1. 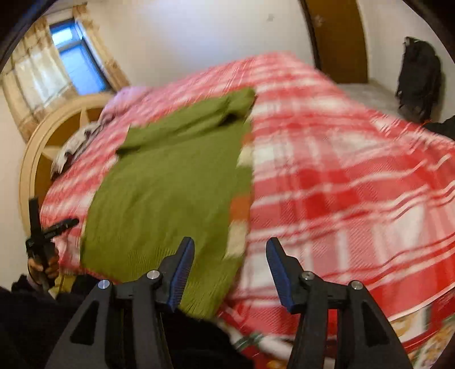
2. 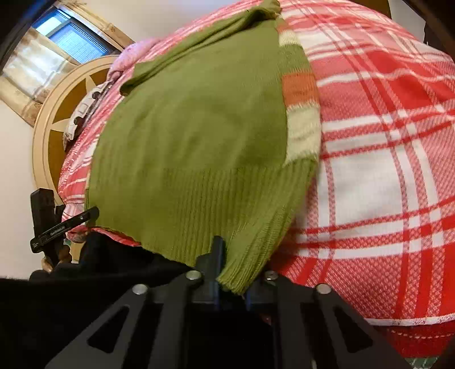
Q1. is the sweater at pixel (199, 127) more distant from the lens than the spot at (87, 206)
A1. No.

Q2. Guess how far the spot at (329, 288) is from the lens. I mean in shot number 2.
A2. ~0.063 meters.

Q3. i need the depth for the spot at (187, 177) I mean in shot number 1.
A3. ~0.273 meters.

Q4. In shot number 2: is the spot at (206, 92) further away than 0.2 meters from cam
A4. No.

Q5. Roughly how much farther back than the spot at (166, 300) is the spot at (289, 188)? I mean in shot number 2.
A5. ~0.035 meters.

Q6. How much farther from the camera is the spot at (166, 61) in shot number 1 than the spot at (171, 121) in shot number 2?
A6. 1.605 meters.

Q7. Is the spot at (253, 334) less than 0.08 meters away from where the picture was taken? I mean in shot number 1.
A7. No.

